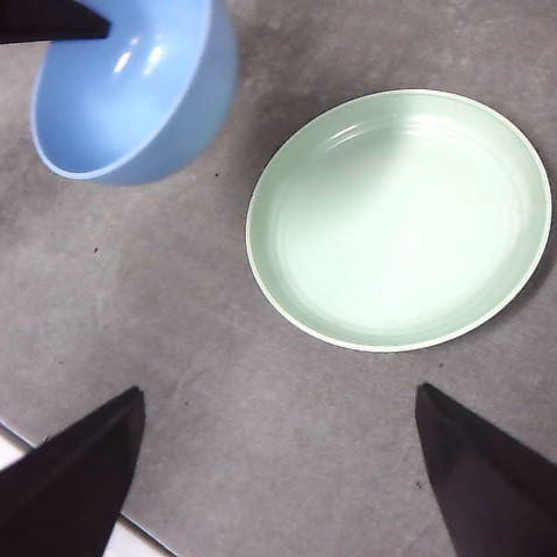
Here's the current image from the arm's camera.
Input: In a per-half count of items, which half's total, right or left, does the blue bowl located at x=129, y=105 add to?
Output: left
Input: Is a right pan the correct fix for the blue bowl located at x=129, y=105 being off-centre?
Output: no
